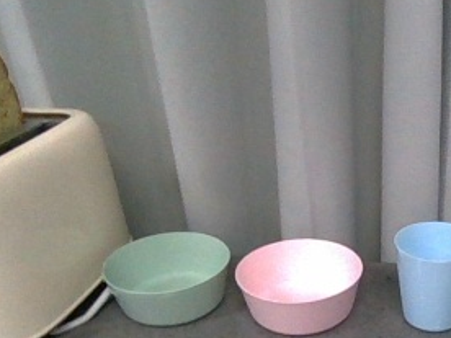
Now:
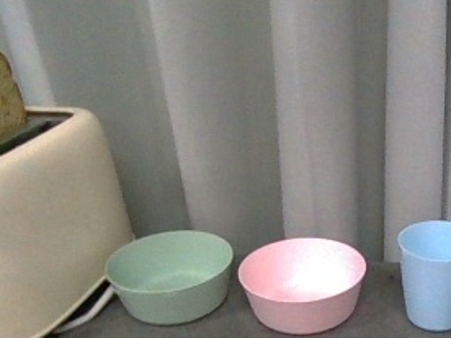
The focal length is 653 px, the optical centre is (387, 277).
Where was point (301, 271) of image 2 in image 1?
[298, 272]
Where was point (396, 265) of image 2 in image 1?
[392, 266]
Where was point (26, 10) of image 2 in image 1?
[23, 12]
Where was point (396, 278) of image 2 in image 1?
[393, 279]
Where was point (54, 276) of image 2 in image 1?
[51, 278]
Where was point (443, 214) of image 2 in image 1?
[440, 215]
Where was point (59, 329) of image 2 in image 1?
[56, 330]
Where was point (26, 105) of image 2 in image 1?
[23, 106]
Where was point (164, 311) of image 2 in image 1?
[161, 312]
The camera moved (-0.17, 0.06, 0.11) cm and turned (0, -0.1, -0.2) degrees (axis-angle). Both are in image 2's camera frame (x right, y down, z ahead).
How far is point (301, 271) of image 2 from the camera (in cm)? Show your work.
Match in image 1: (298, 272)
Lens distortion: small
Without the rotation = (298, 272) rotated by (0, 0.1, 0.2) degrees = (299, 272)
Disparity in x = 299 - 301 = -2 px, too small to triangulate
Depth: about 66.6 cm
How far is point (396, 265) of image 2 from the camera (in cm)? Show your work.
Match in image 1: (392, 266)
Lens distortion: small
Without the rotation = (392, 266) rotated by (0, 0.1, 0.2) degrees = (393, 266)
Disparity in x = 393 - 396 = -3 px, too small to triangulate
Depth: about 70.9 cm
